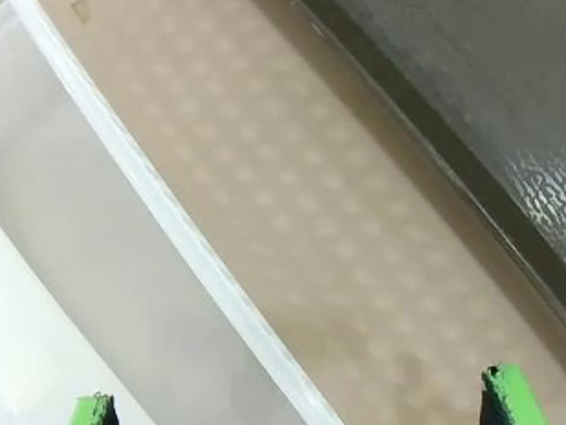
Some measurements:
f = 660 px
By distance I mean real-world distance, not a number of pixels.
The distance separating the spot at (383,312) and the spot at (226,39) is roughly 0.124 m.
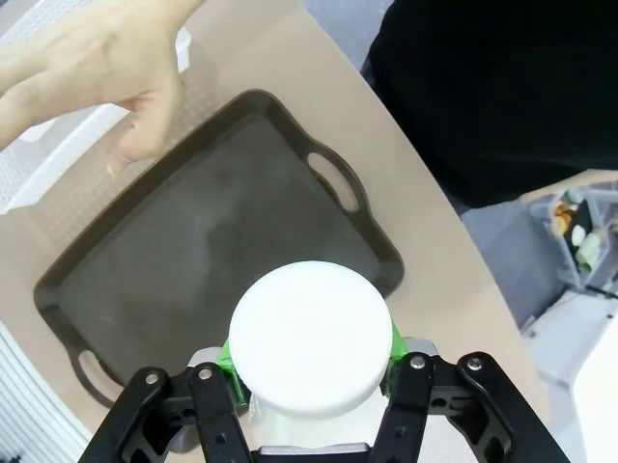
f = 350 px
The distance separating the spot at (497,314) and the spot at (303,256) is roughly 0.308 m.
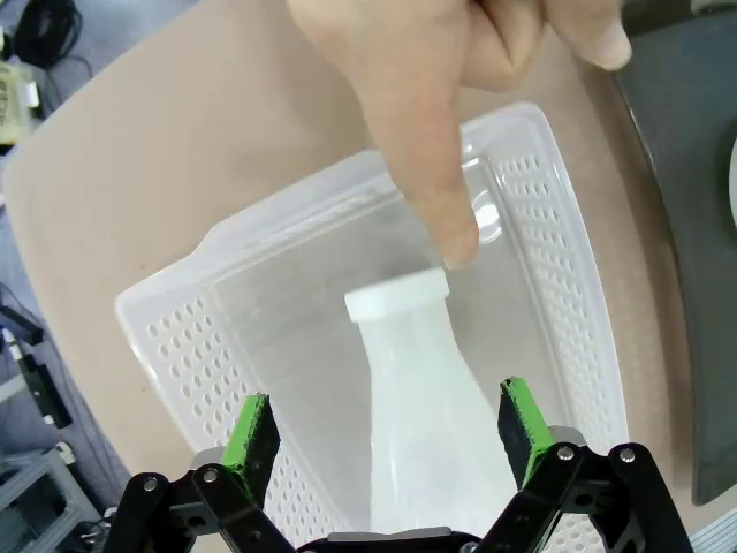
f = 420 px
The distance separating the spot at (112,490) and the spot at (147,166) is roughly 1.768 m.
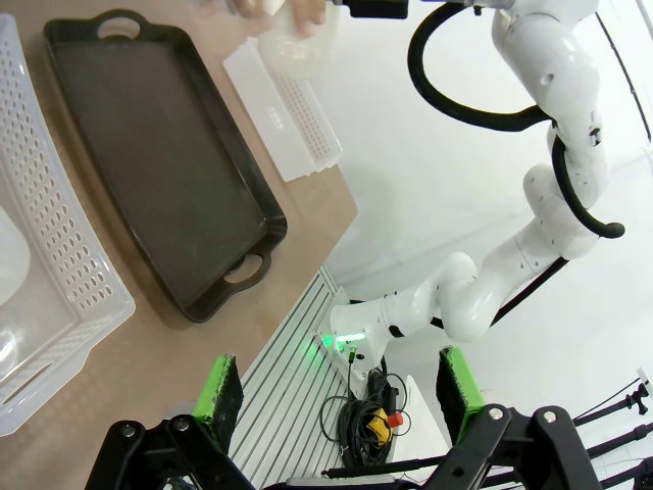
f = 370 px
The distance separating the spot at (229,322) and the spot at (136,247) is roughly 0.152 m.
